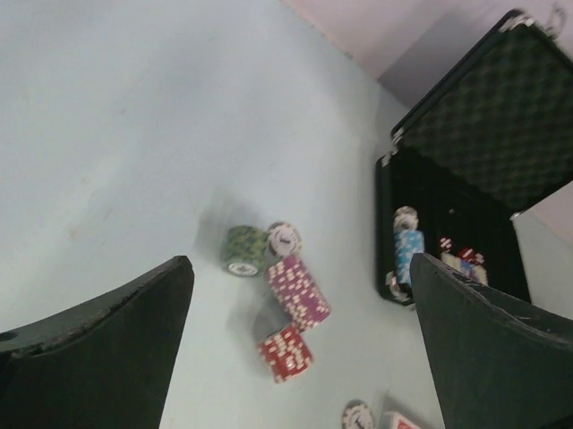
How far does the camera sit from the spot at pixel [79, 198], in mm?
It's about 319 millimeters away.
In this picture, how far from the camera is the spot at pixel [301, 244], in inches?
That's 16.5 inches.
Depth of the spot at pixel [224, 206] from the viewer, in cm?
38.9 centimeters.
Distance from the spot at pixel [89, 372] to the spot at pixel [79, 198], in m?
Somewhere around 0.275 meters.
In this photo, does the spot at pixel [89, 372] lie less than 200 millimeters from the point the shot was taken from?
yes
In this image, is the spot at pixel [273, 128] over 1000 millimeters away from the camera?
no
